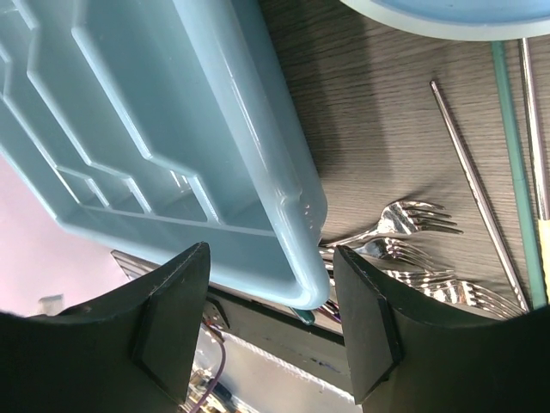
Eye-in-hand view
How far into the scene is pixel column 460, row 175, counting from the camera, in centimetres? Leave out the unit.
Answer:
19.3
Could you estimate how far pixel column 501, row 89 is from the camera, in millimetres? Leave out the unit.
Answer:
156
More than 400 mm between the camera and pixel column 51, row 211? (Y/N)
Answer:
Y.
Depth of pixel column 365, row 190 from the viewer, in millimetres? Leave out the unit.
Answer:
242
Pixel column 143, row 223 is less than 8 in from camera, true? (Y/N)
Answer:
N.
